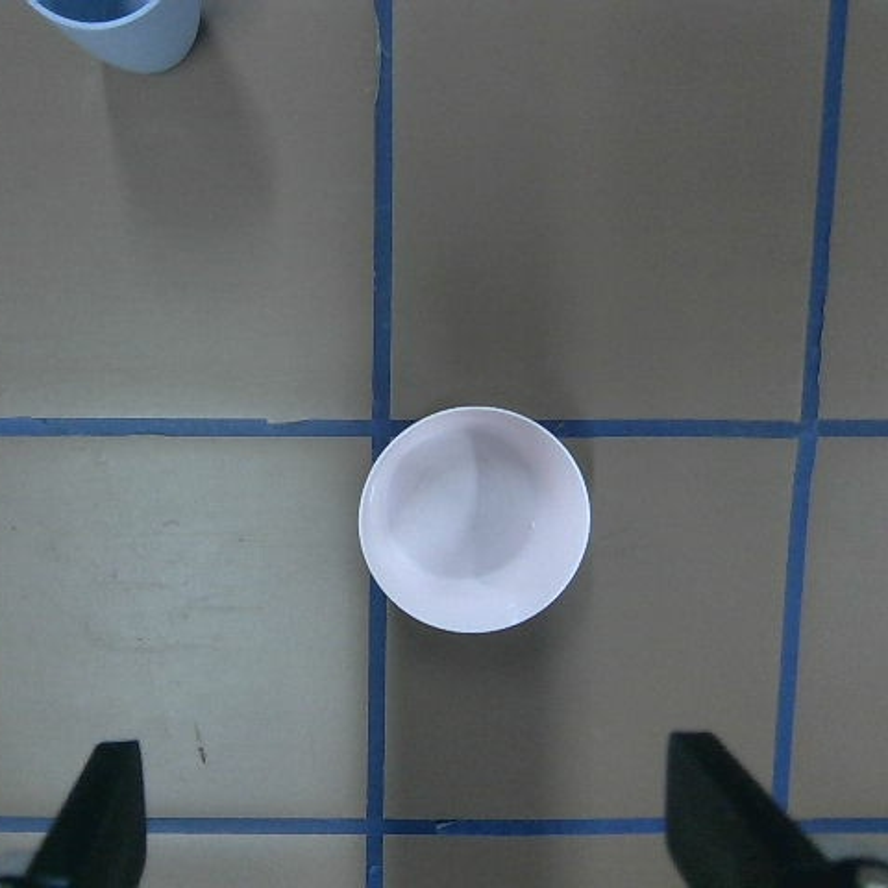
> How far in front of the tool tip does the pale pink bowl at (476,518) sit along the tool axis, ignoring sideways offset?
33.0 centimeters
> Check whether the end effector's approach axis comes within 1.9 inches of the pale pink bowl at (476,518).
no
